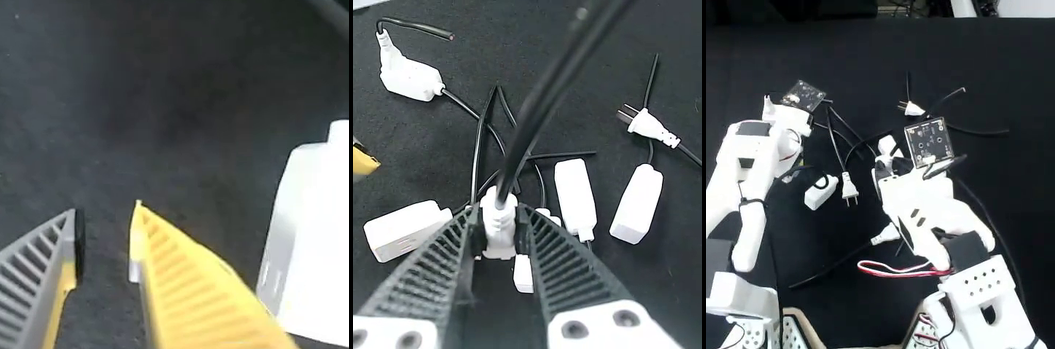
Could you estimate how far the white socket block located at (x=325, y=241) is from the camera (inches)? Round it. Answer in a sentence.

The camera is 5 inches from the white socket block located at (x=325, y=241).

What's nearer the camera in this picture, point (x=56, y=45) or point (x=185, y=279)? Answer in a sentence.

Point (x=185, y=279) is closest.

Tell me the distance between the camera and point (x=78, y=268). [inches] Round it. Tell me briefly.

Somewhere near 5 inches.

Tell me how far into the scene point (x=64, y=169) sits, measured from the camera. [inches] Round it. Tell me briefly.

Estimated at 6 inches.

